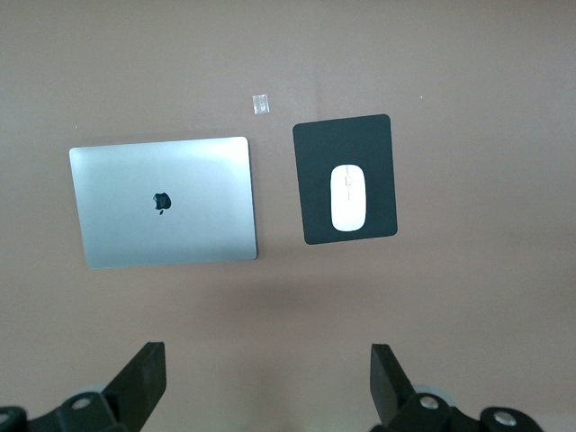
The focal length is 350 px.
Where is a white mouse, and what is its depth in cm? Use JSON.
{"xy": [346, 179], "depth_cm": 58.8}
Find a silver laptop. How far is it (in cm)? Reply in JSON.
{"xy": [158, 202], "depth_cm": 59.2}
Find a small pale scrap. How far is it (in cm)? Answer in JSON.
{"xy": [261, 101], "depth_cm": 57.2}
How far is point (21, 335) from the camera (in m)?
0.645
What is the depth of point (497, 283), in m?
0.620
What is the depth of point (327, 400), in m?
0.662
